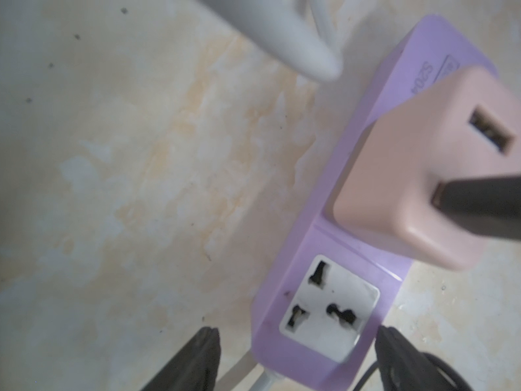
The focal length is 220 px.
(1) Report the short lilac power strip's offset above or below the gripper's aim line in the end effector's frame. I need it in cm.
Solution: up 10.0
(2) Compute the distance along the gripper's forward axis from the finger tips to the short lilac power strip. I need it in cm. Digits only.
Solution: 4.8
(3) Lateral shift needed to align the end effector with the short lilac power strip, in cm?
Solution: right 6.2
